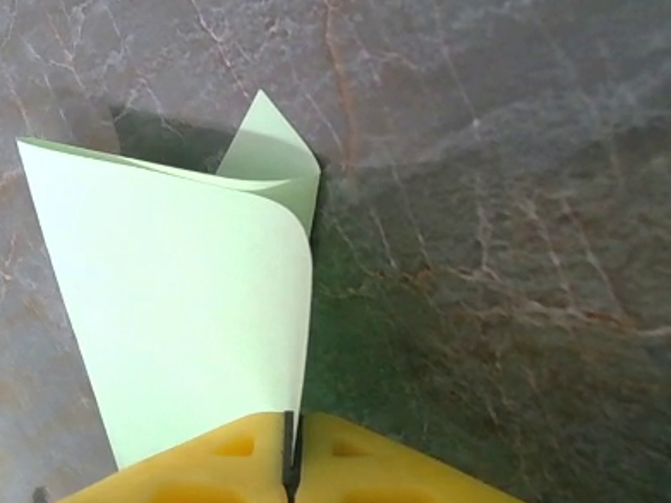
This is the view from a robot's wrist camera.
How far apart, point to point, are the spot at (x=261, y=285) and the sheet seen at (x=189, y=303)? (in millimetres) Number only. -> 24
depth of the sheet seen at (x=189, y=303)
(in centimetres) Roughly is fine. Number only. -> 12
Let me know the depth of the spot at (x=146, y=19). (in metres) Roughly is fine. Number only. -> 0.10
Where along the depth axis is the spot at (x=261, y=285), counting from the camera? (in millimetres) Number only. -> 105
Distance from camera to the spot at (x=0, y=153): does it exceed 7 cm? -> yes
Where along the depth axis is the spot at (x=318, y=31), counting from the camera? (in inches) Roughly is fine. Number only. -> 3
